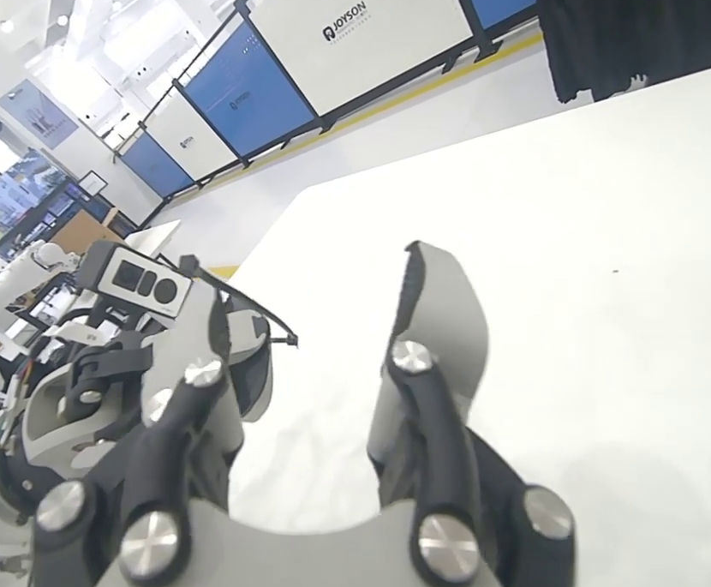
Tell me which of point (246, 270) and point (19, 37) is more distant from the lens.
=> Point (19, 37).
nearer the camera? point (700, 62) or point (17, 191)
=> point (700, 62)
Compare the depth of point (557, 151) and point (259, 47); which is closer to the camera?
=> Closer: point (557, 151)
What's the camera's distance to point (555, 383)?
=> About 25.9 cm.
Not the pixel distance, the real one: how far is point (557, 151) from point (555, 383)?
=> Approximately 25.3 cm.
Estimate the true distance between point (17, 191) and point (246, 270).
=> Approximately 468.6 cm.
